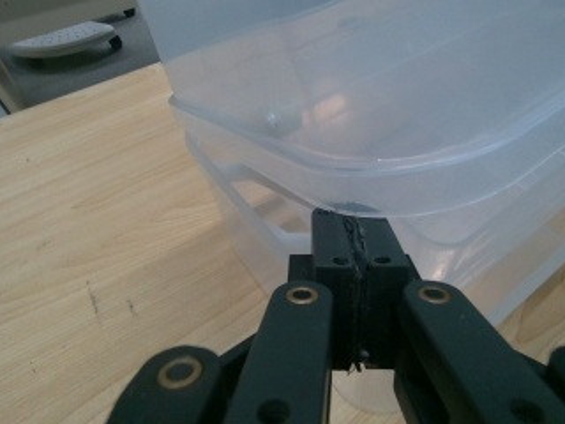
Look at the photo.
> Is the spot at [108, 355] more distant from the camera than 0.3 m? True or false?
False
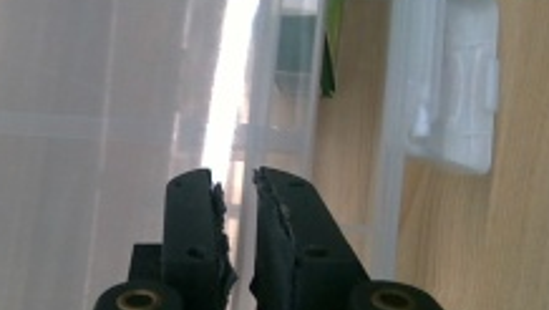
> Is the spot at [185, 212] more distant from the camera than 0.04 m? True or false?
True
